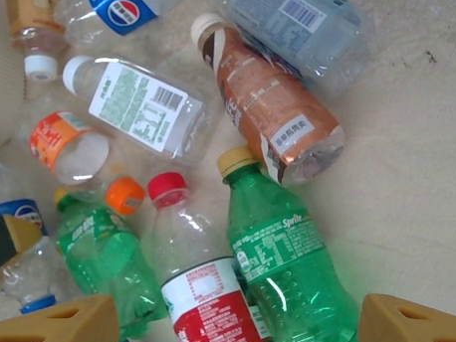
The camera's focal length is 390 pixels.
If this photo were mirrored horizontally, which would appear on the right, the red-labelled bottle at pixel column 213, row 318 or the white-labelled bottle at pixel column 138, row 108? the white-labelled bottle
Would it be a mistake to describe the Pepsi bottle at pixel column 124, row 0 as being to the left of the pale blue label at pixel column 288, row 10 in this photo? no
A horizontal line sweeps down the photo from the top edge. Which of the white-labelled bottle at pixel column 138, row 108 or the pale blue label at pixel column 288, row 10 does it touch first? the pale blue label
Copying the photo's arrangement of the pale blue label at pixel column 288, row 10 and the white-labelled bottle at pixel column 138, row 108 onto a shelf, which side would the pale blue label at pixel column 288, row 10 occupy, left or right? right
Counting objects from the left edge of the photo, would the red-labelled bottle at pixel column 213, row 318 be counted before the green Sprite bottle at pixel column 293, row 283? yes
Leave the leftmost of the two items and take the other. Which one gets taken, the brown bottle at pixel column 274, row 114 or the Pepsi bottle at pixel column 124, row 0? the brown bottle
